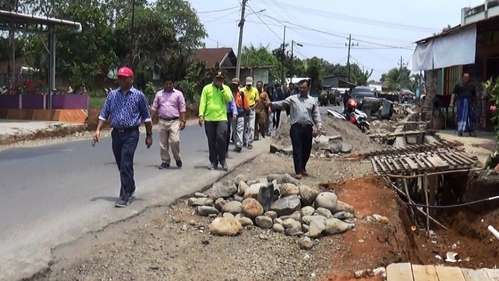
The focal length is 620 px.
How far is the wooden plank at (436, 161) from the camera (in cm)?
1010.9
